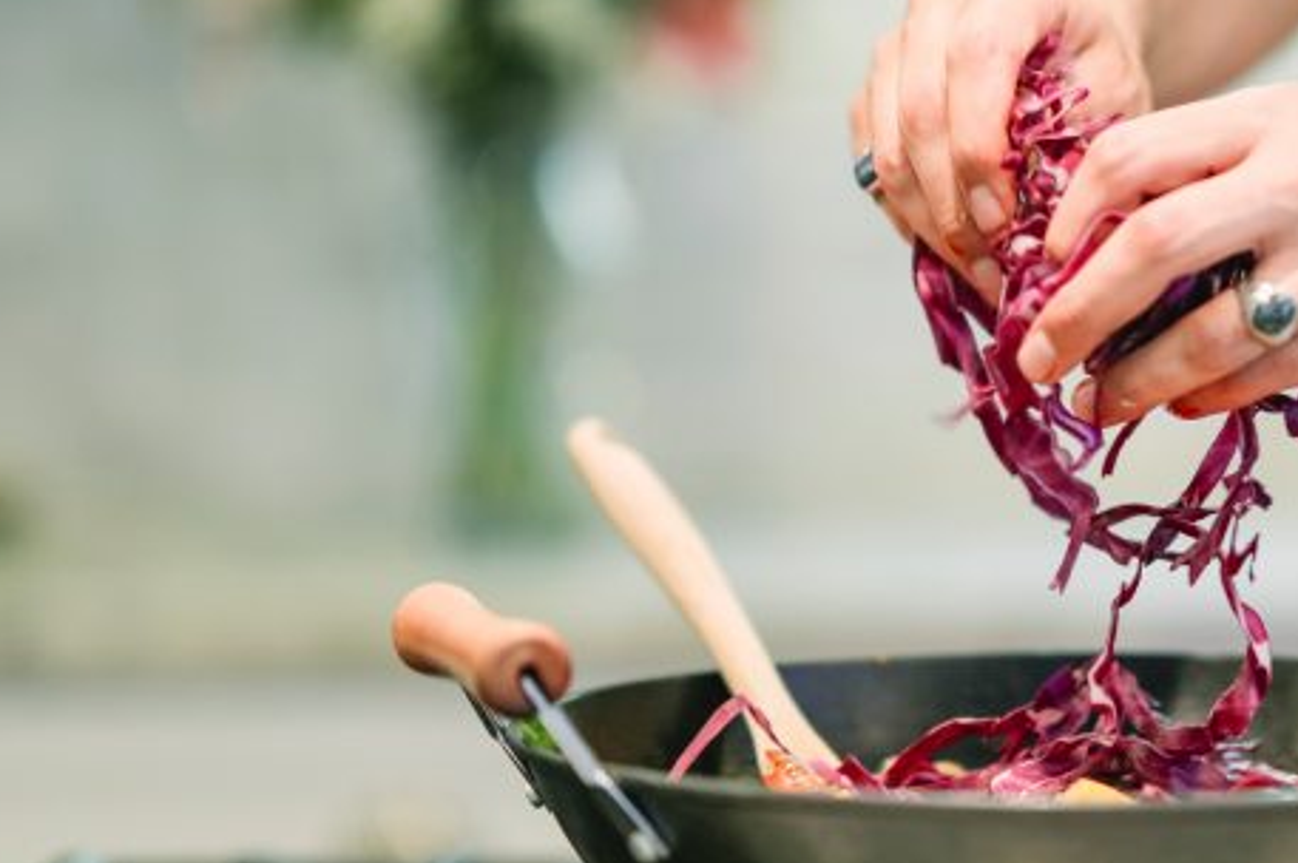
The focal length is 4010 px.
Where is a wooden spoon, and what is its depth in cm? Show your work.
Pixel: (697, 594)
Edge pixels: (583, 418), (822, 784)
Apparent size = √((822 - 583)² + (784 - 418)²) = 437 px
Real size ≈ 14.0 cm
Distance = focal length · real size / apparent size = 4010 · 14.0 / 437 = 128.5 cm
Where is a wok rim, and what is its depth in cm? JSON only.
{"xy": [1174, 804], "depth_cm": 98.6}
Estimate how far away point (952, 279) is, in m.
1.247
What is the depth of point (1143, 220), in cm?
105.9
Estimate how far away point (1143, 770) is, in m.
1.171
